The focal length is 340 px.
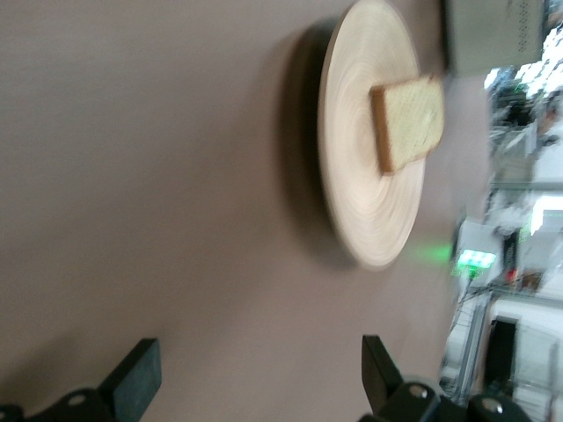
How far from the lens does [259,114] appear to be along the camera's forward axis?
27.9 cm

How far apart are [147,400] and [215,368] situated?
121 mm

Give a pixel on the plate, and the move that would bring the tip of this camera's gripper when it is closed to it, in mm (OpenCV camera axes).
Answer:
(351,167), offset (82, -113, 201)

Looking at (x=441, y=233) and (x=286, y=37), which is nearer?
(x=286, y=37)

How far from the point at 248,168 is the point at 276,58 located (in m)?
0.10

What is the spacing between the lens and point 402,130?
0.42 meters

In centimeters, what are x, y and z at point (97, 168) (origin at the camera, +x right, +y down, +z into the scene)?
(-9.9, -2.5, 17.9)

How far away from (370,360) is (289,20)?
11.51 inches

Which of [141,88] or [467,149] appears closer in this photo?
[141,88]

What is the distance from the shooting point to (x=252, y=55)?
0.27 meters

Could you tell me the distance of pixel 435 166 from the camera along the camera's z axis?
74.1 cm

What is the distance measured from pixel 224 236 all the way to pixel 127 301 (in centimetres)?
8.2

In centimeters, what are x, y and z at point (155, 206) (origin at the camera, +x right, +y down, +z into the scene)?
(-7.8, -0.5, 20.7)

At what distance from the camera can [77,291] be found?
17.3 cm

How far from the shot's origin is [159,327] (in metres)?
0.21

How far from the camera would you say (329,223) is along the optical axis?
0.38m

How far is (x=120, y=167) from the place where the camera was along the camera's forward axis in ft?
0.62

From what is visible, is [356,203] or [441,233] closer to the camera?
[356,203]
